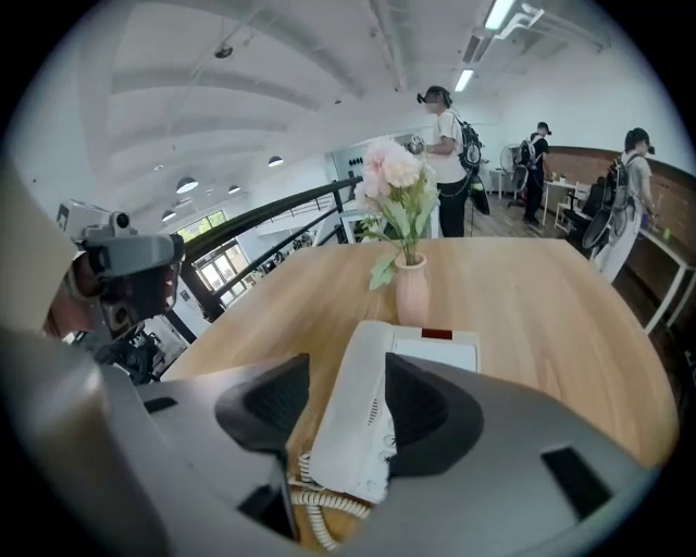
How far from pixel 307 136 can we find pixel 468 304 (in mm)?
7112

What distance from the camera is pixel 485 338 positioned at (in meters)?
0.217

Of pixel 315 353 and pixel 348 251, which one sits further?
pixel 348 251

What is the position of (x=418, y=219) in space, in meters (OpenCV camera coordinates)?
(0.101, -0.081, 0.216)

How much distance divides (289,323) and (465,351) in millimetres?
355

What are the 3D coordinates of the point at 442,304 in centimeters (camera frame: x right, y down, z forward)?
(19.6, 5.8, 31.0)

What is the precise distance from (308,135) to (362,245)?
6.691 metres

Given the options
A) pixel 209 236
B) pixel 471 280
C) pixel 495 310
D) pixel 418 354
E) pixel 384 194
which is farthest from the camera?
pixel 209 236

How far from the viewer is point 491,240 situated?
45.2 cm

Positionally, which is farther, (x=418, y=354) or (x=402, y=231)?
(x=402, y=231)

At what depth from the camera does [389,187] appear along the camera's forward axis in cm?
20.1

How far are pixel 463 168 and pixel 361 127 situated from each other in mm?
5341

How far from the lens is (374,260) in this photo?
0.535 metres

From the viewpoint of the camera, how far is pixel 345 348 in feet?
0.941

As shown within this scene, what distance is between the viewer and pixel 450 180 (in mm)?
1149

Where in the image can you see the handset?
(364, 419)

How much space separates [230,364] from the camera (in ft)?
0.975

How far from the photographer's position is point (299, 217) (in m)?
6.925
